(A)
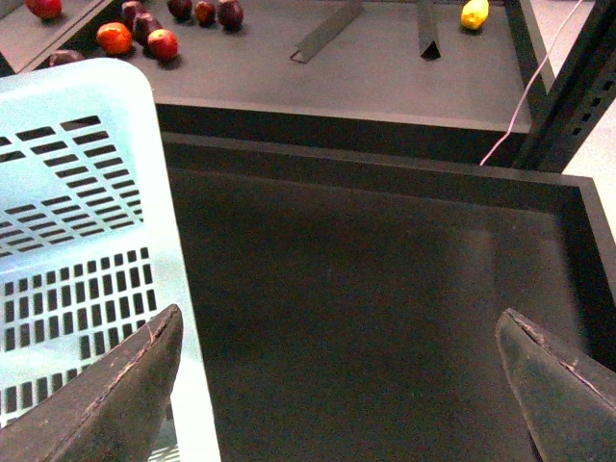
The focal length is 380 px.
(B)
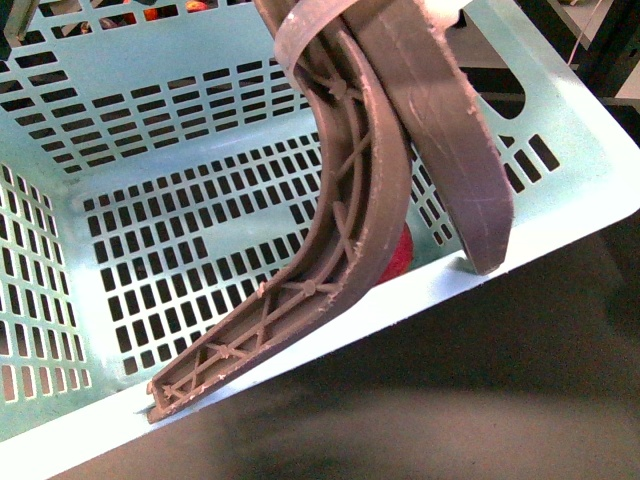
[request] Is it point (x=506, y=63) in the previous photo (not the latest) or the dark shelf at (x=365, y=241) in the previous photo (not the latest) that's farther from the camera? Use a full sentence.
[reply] Comparing how far point (x=506, y=63) in the previous photo (not the latest) and the dark shelf at (x=365, y=241) in the previous photo (not the latest) are from the camera, the farther is point (x=506, y=63) in the previous photo (not the latest).
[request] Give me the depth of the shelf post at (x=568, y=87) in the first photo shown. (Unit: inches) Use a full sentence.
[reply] The shelf post at (x=568, y=87) in the first photo shown appears at a camera distance of 21.6 in.
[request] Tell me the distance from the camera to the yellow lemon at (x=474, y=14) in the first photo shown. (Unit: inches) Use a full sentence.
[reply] The distance between the lens and the yellow lemon at (x=474, y=14) in the first photo shown is 39.5 in.
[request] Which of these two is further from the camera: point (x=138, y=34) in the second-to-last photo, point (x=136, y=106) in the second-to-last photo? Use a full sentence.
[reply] Of the two, point (x=138, y=34) in the second-to-last photo and point (x=136, y=106) in the second-to-last photo, the farther is point (x=138, y=34) in the second-to-last photo.
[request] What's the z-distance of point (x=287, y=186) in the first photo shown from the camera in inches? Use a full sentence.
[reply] The range from the camera to point (x=287, y=186) in the first photo shown is 28.7 in.
